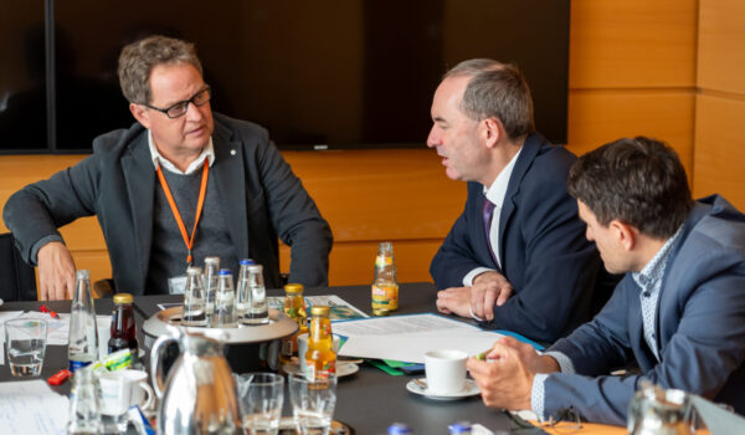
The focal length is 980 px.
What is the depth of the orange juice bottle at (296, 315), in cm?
226.0
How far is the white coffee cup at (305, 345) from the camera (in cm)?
206.1
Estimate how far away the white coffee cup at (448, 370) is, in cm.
193.5
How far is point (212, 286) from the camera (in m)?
2.061
